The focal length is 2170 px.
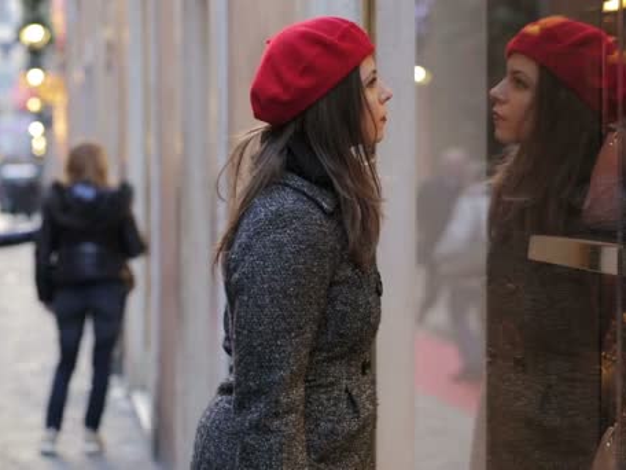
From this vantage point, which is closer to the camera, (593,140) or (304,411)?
(304,411)

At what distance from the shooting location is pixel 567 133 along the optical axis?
527 centimetres

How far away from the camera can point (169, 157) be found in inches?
539

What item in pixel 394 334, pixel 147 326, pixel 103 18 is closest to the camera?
pixel 394 334

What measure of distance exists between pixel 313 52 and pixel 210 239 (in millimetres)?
7029

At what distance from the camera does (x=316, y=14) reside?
7122 millimetres

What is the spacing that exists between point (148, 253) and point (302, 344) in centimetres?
1232

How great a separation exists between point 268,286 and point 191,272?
26.7 feet

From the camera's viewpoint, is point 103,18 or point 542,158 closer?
point 542,158

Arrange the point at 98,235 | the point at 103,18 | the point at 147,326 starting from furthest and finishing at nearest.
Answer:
the point at 103,18
the point at 147,326
the point at 98,235

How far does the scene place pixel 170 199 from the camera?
524 inches

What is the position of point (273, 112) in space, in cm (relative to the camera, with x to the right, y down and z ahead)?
(-8, -24, 417)

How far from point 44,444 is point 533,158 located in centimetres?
866

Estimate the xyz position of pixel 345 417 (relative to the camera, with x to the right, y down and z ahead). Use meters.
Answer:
(0.06, 0.35, 4.13)

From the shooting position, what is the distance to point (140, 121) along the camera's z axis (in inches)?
740

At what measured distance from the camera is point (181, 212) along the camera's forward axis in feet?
40.2

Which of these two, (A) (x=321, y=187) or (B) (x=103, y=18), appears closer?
(A) (x=321, y=187)

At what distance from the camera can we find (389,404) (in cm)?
694

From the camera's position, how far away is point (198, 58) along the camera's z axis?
11916mm

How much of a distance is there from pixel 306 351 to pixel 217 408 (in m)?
0.39

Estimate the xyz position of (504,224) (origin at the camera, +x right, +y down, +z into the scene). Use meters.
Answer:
(0.52, -0.03, 5.83)

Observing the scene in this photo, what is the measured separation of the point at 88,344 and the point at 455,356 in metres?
18.5

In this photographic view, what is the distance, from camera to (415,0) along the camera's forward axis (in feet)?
22.2
